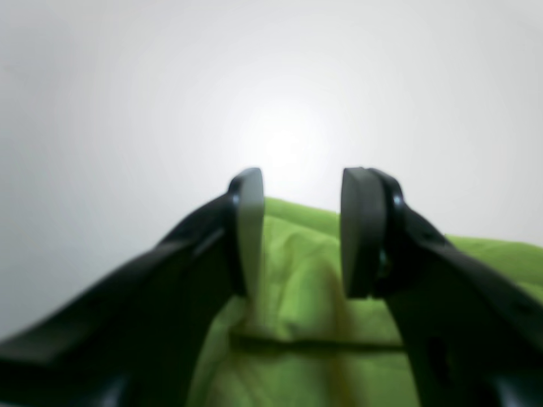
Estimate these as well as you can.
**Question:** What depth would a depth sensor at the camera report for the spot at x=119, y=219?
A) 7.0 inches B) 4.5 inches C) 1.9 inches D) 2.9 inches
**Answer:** A)

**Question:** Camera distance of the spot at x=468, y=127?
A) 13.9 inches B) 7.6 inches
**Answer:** B)

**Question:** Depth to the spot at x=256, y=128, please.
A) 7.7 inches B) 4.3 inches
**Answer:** A)

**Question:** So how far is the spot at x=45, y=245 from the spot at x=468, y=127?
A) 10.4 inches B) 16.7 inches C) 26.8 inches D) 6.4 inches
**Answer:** A)

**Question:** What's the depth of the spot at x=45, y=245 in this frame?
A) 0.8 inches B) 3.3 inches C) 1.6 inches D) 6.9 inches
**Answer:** D)

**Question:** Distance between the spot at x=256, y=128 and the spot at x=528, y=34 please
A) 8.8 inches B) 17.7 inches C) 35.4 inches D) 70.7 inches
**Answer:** A)

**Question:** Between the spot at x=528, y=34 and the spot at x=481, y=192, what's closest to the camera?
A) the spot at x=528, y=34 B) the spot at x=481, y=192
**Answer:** B)

